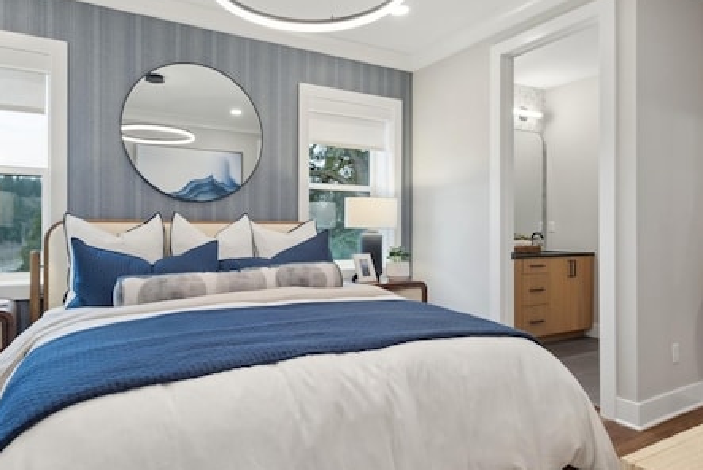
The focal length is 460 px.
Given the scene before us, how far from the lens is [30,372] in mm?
1300

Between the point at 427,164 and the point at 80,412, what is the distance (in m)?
3.62

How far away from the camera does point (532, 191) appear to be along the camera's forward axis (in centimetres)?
555

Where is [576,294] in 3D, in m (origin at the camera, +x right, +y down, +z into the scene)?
(2.28, 0.61, 4.90)

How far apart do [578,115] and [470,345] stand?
4.43 metres

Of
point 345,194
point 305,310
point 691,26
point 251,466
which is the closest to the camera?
point 251,466

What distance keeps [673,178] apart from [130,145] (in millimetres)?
3529

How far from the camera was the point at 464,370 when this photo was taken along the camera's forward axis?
162cm

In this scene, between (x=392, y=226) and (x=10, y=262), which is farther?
(x=392, y=226)

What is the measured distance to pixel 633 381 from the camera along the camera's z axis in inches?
111

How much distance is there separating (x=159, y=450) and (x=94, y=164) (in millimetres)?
2461

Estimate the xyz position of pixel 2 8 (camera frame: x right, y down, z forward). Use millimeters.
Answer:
(-2144, -1387, 2643)

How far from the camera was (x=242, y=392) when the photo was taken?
4.10ft

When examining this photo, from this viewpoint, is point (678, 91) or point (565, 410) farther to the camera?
point (678, 91)

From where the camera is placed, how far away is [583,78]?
5132mm

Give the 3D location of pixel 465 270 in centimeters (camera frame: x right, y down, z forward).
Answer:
(92, 29, 386)

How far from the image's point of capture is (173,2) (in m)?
3.15

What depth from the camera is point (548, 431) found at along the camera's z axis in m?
1.74

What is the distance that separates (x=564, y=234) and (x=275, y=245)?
3.75 metres

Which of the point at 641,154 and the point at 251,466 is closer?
the point at 251,466

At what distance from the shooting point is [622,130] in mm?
2835

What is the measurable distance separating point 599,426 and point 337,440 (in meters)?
1.15

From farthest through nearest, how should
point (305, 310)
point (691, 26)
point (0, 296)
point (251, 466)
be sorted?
point (691, 26)
point (0, 296)
point (305, 310)
point (251, 466)
